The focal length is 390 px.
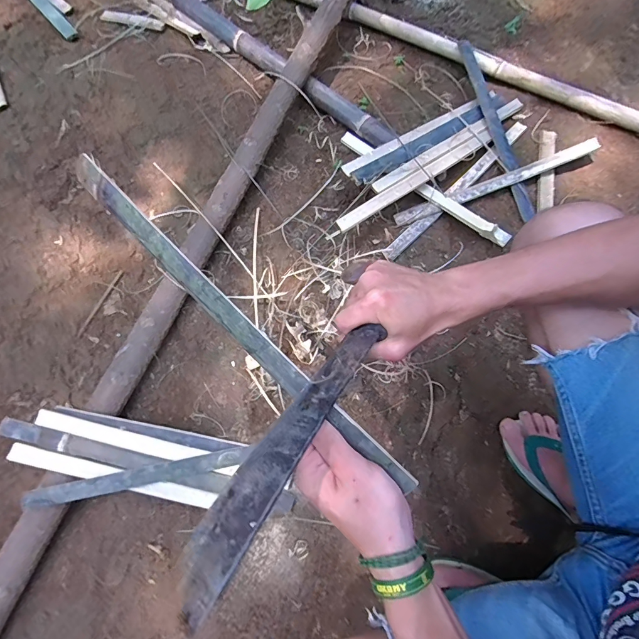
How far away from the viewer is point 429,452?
0.686 metres

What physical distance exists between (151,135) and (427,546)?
993 millimetres

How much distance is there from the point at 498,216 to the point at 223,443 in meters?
0.701

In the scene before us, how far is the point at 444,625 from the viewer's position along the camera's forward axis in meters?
0.294

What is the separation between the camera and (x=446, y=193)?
0.843 metres

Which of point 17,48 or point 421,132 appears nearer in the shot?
point 421,132

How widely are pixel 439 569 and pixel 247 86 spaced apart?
106.4 cm

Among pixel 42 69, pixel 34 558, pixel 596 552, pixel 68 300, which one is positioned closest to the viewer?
pixel 596 552

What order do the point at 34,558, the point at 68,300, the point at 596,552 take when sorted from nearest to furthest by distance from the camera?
the point at 596,552 → the point at 34,558 → the point at 68,300

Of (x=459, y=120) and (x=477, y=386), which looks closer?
(x=477, y=386)

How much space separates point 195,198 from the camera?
0.845 metres

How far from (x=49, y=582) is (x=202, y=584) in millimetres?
662

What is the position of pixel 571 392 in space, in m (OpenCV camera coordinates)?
(0.278, 0.081, 0.436)

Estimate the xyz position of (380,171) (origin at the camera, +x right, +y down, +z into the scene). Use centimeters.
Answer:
(12.3, -29.6, 79.1)

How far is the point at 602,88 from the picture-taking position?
2.939 ft

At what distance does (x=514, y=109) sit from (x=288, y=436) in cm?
91.8

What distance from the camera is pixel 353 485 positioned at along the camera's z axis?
0.986 ft

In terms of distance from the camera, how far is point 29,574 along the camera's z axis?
2.091 ft

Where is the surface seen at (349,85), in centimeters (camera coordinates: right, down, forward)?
(7.2, -55.7, 93.7)

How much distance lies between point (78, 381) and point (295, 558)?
510 mm

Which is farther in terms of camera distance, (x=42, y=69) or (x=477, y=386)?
(x=42, y=69)

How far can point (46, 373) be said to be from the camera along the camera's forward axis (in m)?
0.755

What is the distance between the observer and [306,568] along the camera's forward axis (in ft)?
2.109
